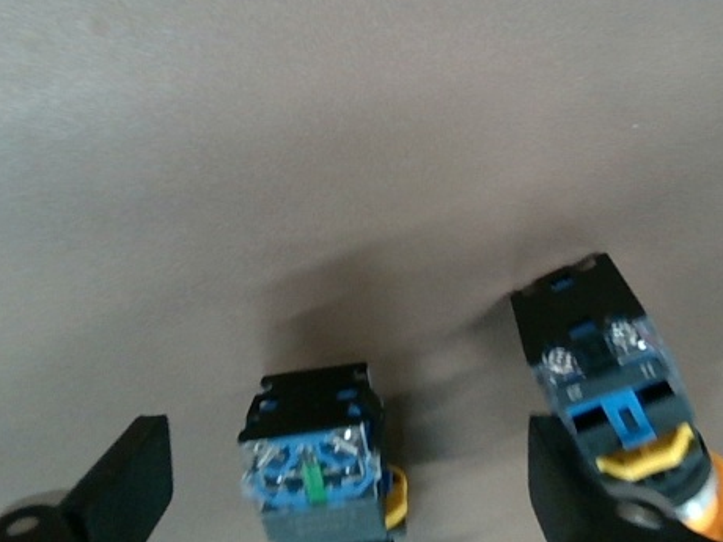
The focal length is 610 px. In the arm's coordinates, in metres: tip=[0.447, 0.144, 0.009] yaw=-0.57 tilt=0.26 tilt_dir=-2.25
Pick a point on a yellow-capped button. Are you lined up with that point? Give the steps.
Yellow-capped button: at (313, 473)
Spot straight below the gripper: (353, 427)
Offset right in the image ≈ -0.010 m
Offset up in the image ≈ -0.006 m
Image right, in the arm's axes = (cos(yaw), sin(yaw)) = (cos(-0.57), sin(-0.57)) = (0.842, -0.540)
Image up, in the arm's axes = (-sin(yaw), cos(yaw)) = (0.540, 0.842)
Move = offset right * image right + offset up * image up = -0.010 * (0.842, -0.540) + (-0.006) * (0.540, 0.842) = (-0.012, 0.000) m
Target = tip + move = (0.447, 0.144) + (-0.012, 0.000) = (0.435, 0.144) m
Distance to move = sqrt((-0.012)^2 + 0.000^2) = 0.012 m
Lined up (within 0.02 m)? 0.012 < 0.02, so yes
